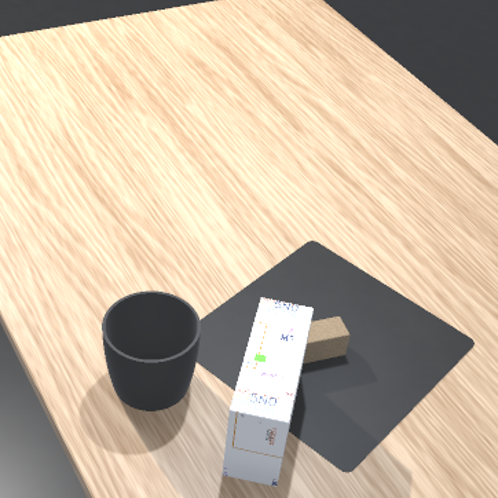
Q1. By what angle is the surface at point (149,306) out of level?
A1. 88°.

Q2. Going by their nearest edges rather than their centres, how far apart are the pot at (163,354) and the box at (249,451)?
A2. 5.8 centimetres.

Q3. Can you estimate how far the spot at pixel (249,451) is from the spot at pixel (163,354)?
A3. 21.5 centimetres.

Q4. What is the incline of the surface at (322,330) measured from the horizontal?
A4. 0°.

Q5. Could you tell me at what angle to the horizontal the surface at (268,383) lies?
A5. 0°.

